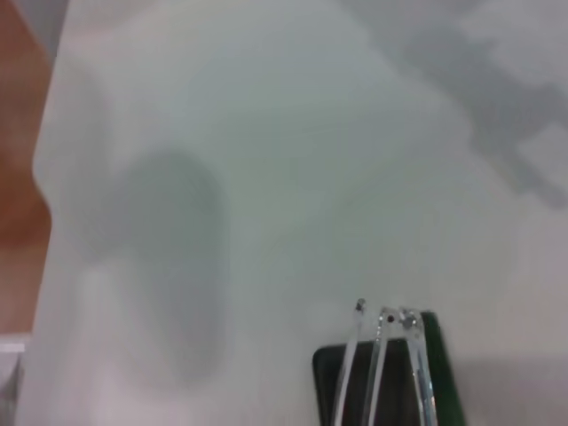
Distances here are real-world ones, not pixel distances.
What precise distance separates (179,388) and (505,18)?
409mm

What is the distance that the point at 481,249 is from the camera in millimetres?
377

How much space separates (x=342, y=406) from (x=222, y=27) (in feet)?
1.064

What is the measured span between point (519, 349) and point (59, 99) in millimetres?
379

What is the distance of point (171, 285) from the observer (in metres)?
0.357

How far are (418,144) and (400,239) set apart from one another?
84mm

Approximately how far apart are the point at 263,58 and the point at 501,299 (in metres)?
0.264

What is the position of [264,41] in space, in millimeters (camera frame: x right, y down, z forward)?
(-21, -147, 459)

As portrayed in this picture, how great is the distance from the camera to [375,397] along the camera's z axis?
31.4 cm

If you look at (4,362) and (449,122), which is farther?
(449,122)

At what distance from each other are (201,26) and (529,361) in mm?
362

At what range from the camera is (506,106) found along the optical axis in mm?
435

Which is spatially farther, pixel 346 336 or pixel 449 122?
pixel 449 122

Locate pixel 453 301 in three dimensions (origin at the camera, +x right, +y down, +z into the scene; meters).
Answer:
(0.108, 0.058, 0.359)

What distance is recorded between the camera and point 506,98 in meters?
0.439

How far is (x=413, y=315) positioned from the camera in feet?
1.147

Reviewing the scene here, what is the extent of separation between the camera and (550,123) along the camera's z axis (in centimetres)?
42.9

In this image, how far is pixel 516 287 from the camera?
1.199 feet

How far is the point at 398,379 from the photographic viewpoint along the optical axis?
32.0 cm

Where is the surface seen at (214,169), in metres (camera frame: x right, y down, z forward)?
(-0.056, -0.034, 0.399)
